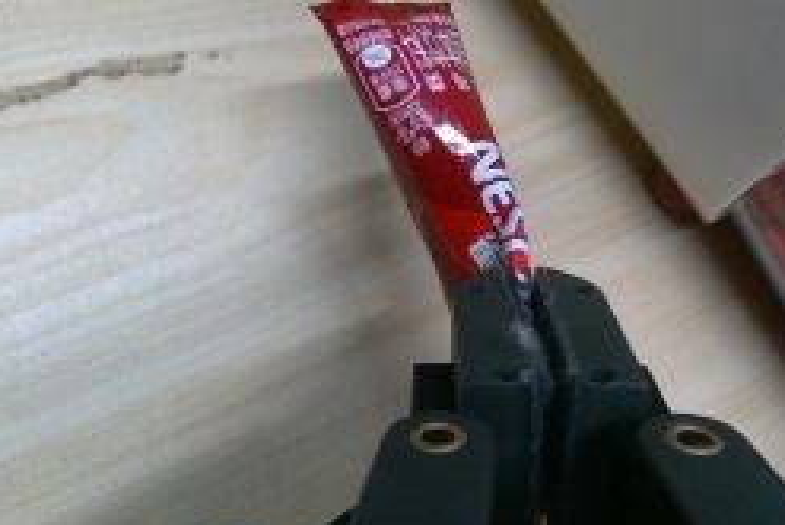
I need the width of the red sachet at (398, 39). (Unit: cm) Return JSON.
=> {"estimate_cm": 1.7}
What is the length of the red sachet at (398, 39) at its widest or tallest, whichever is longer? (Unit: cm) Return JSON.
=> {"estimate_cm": 4.6}
